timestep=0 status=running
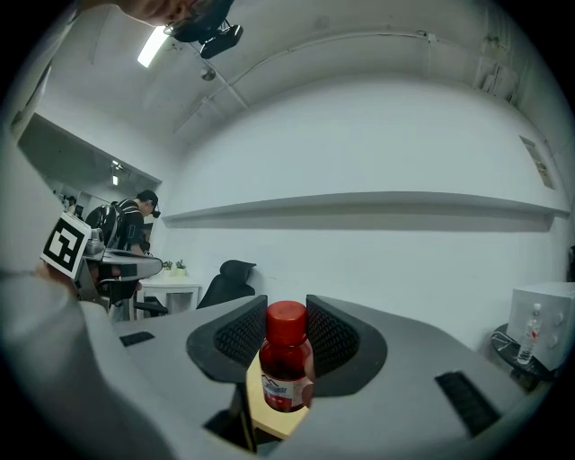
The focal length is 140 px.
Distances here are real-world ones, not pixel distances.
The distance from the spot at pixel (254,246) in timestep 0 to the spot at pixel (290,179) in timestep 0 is 21.9 in.
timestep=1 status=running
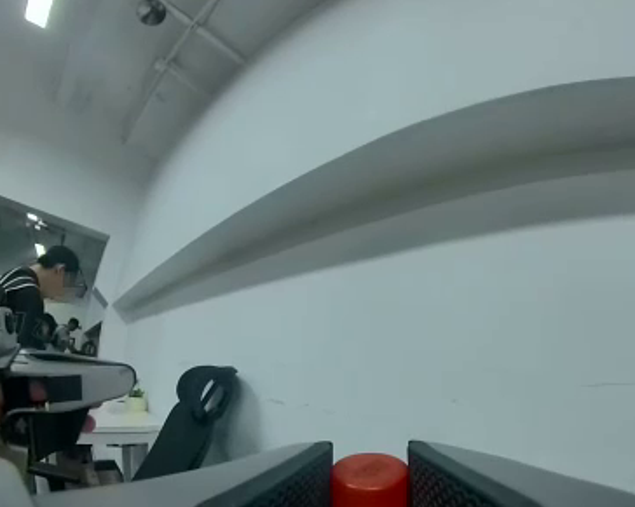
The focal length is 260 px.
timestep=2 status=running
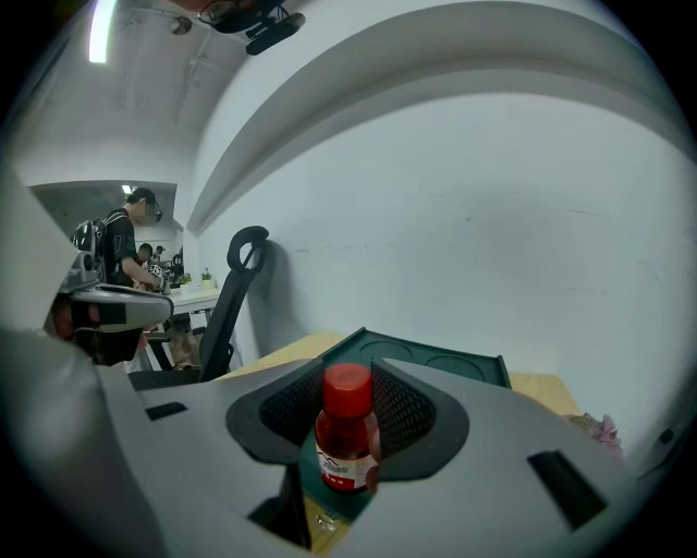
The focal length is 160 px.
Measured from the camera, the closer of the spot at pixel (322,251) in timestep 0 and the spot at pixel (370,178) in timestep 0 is the spot at pixel (370,178) in timestep 0.
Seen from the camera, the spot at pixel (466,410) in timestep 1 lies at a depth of 12.9 in.
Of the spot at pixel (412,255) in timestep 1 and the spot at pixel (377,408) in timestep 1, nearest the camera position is the spot at pixel (377,408) in timestep 1.
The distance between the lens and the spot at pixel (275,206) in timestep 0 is 37.6 in.
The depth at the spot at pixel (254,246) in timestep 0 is 39.9 in.
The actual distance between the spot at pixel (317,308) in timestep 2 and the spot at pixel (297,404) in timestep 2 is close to 16.8 in.
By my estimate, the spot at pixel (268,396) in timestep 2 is 2.3 in from the camera.
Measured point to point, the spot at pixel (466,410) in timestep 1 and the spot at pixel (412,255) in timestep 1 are 12.4 in apart.
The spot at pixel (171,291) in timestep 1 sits 56.6 in from the camera.
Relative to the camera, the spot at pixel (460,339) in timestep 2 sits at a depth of 11.1 in.
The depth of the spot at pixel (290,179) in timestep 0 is 32.7 in.
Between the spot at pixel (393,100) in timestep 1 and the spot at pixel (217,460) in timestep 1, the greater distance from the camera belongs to the spot at pixel (217,460) in timestep 1.
